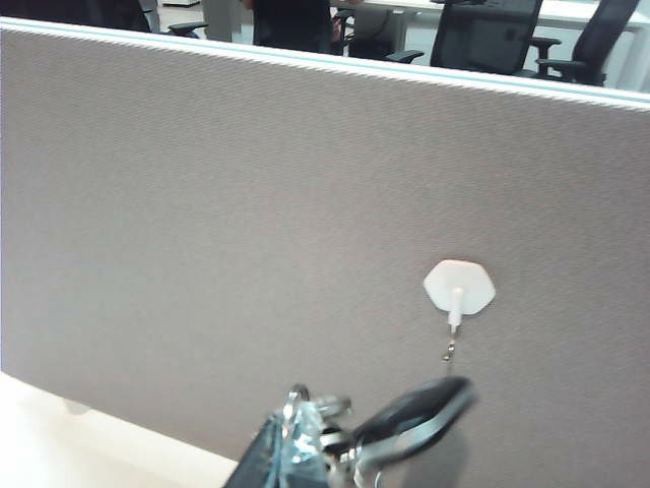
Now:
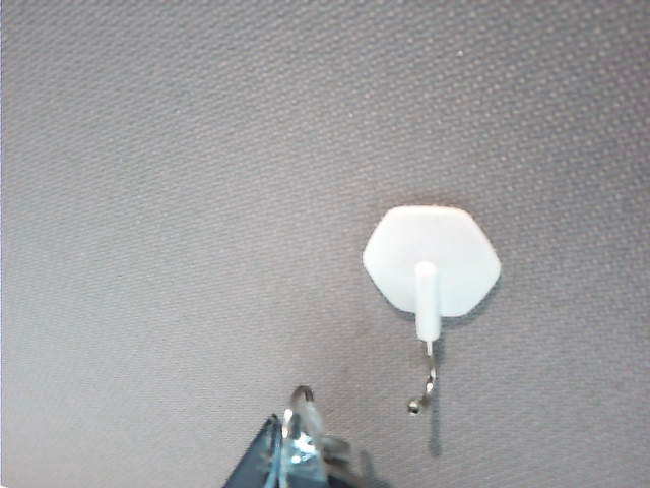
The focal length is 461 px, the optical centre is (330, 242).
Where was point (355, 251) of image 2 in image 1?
[420, 277]
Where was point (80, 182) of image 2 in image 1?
[256, 225]
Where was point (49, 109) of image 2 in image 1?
[249, 187]
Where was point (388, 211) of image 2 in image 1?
[441, 261]
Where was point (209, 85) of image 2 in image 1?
[353, 192]
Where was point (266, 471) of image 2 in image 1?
on the gripper
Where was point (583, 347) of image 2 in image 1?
[532, 332]
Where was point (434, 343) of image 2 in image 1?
[456, 327]
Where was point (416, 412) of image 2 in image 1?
[440, 362]
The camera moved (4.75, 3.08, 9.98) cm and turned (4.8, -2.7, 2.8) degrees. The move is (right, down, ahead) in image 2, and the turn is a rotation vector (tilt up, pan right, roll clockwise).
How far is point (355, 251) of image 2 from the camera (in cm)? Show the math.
In image 1: (420, 277)
Lens distortion: small
Without the rotation = (420, 277) rotated by (-4.8, 2.7, -2.8) degrees = (446, 312)
Parallax in x = 446 - 355 = 91 px
Pixels from centre = 446 - 330 = 116 px
Depth = (focal length · move right - pixels from centre · move ahead) / parallax = (461 · 4.75 - 116 · 9.98) / 91 = (2189.75 - 1157.68) / 91 = 1032.07 / 91 = 11.3 cm
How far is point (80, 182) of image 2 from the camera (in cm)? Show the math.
In image 1: (256, 225)
Lens distortion: small
Without the rotation = (256, 225) rotated by (-4.8, 2.7, -2.8) degrees = (278, 267)
Parallax in x = 278 - 80 = 198 px
Pixels from centre = 278 - 330 = -52 px
Depth = (focal length · move right - pixels from centre · move ahead) / parallax = (461 · 4.75 - (-52) · 9.98) / 198 = (2189.75 - (-518.96)) / 198 = 2708.71 / 198 = 13.7 cm
